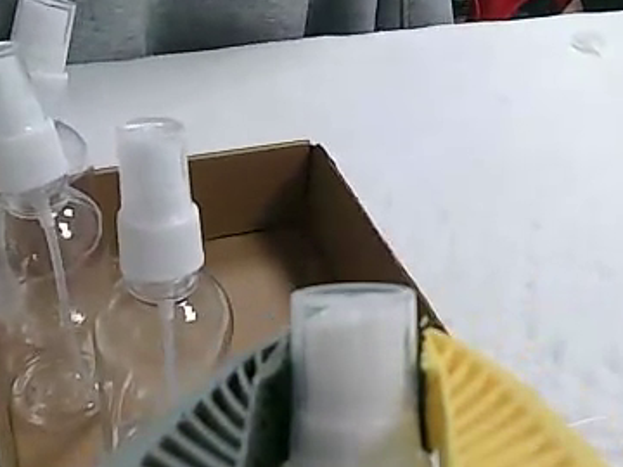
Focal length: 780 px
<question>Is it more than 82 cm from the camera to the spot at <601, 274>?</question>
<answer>no</answer>
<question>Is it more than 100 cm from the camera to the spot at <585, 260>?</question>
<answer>no</answer>
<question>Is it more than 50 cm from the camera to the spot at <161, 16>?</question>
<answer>yes</answer>
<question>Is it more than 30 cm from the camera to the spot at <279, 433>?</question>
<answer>no</answer>
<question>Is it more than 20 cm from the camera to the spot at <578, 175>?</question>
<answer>yes</answer>
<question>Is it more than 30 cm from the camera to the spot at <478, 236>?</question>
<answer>yes</answer>
